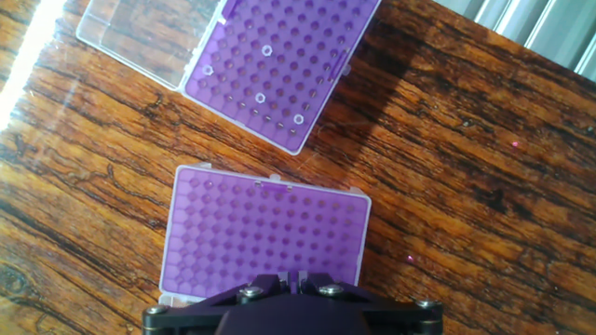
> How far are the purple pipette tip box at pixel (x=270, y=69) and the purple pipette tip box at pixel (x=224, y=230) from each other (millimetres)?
~103 mm
